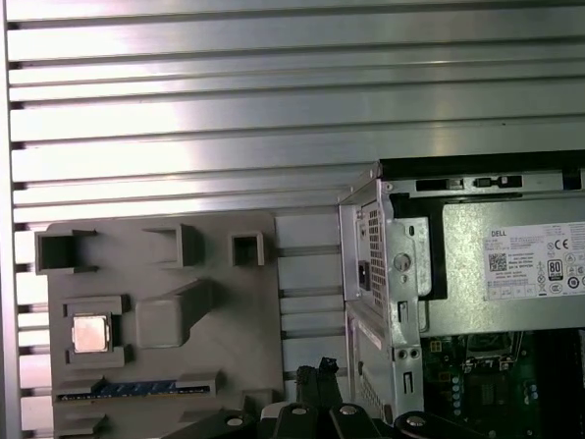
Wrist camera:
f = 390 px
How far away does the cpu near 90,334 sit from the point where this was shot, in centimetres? 35 cm, roughly.
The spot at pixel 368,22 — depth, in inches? The spot at pixel 368,22 sits about 16 in away.
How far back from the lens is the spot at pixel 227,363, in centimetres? I'd say 37 cm.
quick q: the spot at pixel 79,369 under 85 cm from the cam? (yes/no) yes
